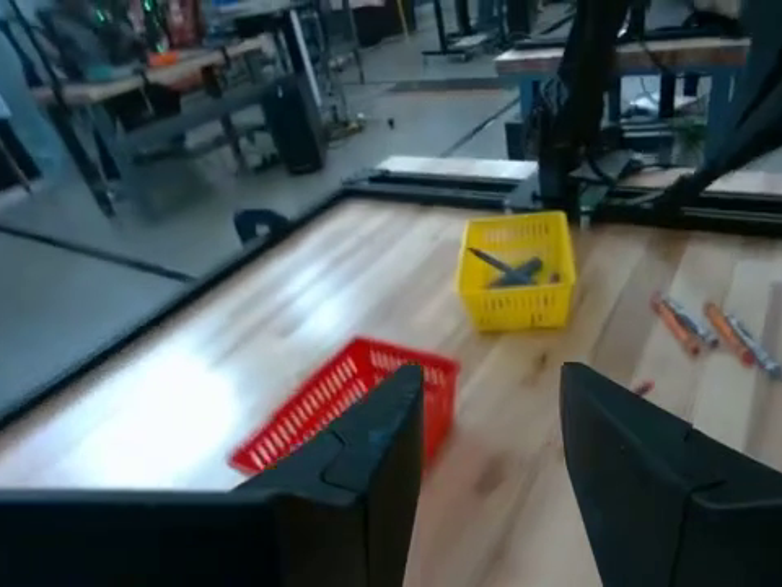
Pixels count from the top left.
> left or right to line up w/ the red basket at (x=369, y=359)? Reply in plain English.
Going by the photo, left.
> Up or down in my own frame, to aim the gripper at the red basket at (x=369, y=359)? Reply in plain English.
It's down in the gripper's frame.
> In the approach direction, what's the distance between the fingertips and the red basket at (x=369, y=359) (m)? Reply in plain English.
Roughly 0.322 m ahead of the tips.
